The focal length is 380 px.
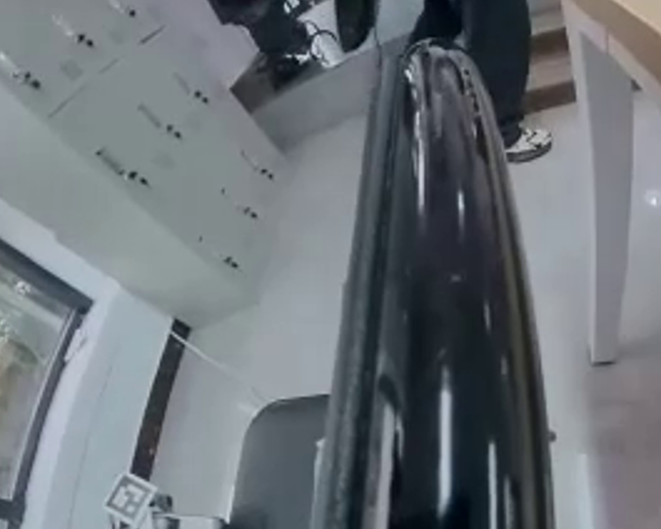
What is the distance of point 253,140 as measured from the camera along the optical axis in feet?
6.139

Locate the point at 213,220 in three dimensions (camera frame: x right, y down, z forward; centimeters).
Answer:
(-44.8, -17.5, 152.2)

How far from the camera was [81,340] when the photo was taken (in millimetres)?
1509

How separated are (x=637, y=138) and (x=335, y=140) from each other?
1.443 metres

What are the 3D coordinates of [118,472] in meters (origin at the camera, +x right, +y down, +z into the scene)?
(-0.834, 0.709, 1.236)

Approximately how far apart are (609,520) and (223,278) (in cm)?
142.7

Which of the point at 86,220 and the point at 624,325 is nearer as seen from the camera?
the point at 624,325

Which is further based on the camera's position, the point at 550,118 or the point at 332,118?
the point at 332,118

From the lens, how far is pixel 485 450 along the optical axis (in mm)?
51

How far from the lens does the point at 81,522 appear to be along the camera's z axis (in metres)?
1.050

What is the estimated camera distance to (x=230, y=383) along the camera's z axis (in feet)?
4.439

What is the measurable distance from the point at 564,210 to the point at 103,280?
1.744 meters

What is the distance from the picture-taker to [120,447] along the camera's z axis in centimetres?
129.2

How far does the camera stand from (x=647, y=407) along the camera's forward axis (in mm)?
550

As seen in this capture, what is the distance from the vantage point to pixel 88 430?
1235mm

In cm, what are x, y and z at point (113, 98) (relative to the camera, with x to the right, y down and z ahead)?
(-75.4, -59.8, 131.2)

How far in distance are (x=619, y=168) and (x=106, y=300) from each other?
1.763m

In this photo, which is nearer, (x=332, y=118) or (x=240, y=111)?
(x=240, y=111)

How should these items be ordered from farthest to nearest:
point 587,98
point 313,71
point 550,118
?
point 313,71 > point 550,118 > point 587,98

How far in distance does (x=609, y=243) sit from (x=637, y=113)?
1.065 metres

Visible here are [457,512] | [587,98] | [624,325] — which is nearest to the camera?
[457,512]

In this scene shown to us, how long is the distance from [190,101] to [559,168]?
142.2 cm

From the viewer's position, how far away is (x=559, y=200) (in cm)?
102.3
